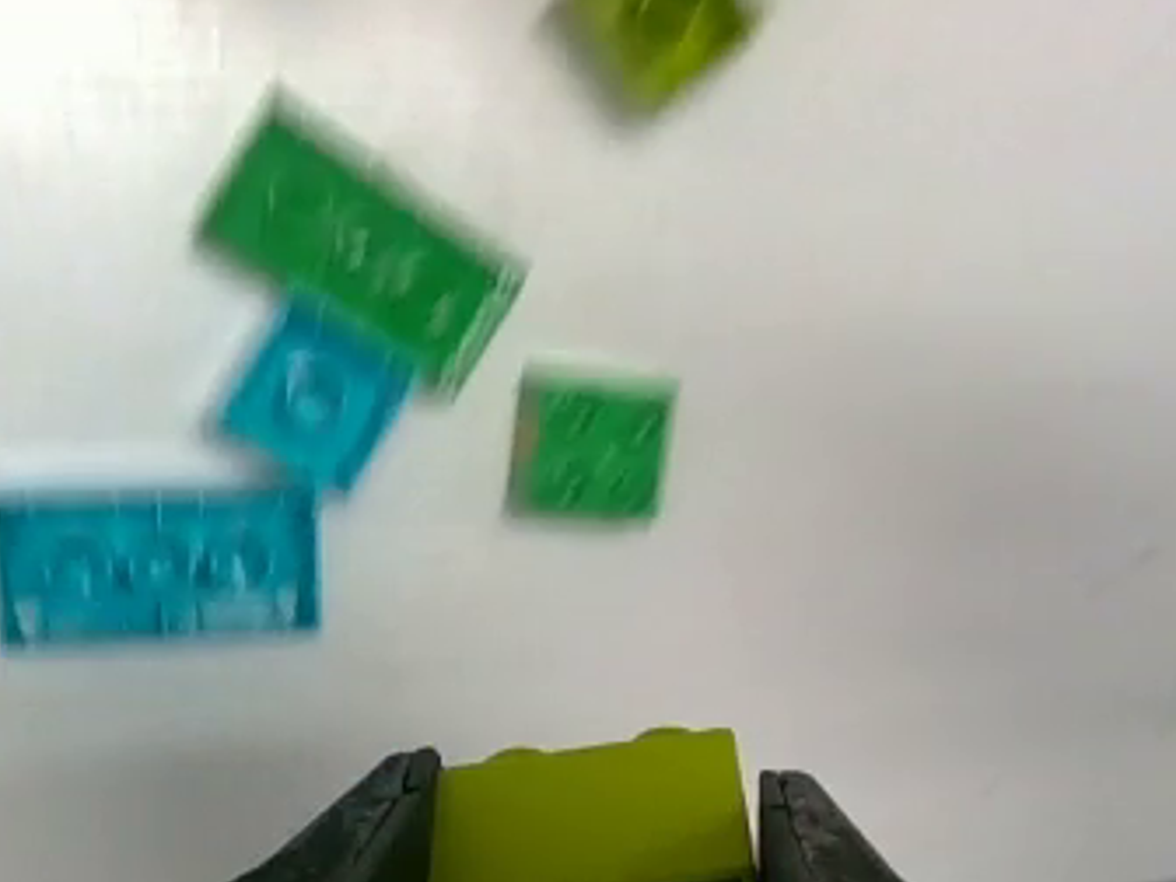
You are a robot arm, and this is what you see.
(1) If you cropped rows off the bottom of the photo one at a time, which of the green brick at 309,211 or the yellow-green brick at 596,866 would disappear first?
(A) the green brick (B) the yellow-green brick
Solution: (B) the yellow-green brick
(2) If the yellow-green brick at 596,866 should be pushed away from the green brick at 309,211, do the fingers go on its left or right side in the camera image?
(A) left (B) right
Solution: (A) left
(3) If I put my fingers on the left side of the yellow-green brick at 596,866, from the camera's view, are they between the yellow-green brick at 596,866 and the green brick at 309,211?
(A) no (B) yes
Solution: (B) yes
